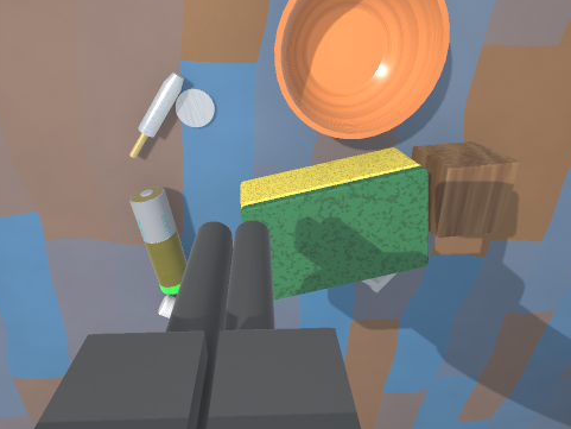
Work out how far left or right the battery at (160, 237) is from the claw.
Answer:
left: 52mm
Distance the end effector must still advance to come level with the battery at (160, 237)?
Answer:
72mm
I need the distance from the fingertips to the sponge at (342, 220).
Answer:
85mm
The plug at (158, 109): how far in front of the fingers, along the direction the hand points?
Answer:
84mm
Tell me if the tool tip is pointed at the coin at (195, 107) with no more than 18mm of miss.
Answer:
no
